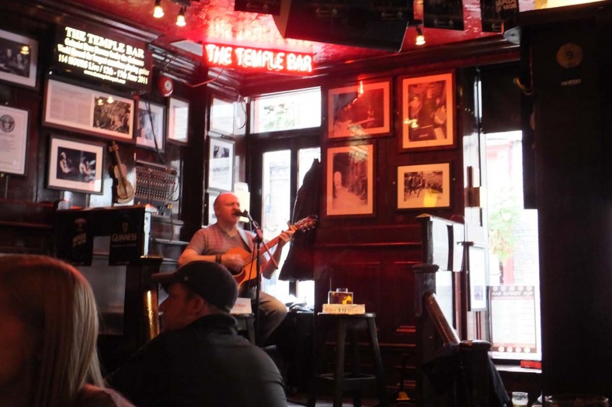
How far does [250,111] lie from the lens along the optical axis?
8.05 m

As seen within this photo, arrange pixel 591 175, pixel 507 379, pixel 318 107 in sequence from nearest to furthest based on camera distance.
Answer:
pixel 591 175 → pixel 507 379 → pixel 318 107

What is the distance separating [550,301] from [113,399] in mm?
1905

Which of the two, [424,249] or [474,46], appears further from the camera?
[474,46]

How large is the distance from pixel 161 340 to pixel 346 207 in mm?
4806

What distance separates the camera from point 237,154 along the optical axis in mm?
7844

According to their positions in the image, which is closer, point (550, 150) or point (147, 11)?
point (550, 150)

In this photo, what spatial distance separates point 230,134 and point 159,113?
3.16ft

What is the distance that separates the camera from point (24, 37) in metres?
5.77

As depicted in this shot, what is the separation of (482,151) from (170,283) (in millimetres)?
4720

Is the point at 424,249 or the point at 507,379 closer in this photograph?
the point at 424,249

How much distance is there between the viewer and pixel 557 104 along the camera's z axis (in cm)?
274

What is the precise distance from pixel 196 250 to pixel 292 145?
2.26 metres

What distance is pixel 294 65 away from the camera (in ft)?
22.2

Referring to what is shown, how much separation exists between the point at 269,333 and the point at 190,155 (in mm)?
2346

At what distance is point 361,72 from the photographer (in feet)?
23.5

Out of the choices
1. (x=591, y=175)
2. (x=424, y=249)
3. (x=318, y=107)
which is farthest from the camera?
(x=318, y=107)

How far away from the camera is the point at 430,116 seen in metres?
6.78

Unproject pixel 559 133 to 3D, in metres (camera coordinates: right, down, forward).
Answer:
(1.02, -0.28, 2.72)

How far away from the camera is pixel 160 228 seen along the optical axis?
6.88 meters

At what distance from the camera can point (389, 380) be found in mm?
6492

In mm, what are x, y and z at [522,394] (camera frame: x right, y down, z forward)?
(1798, 1585, 5602)

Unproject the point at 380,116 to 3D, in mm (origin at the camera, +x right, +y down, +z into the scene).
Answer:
(775, -912, 7027)
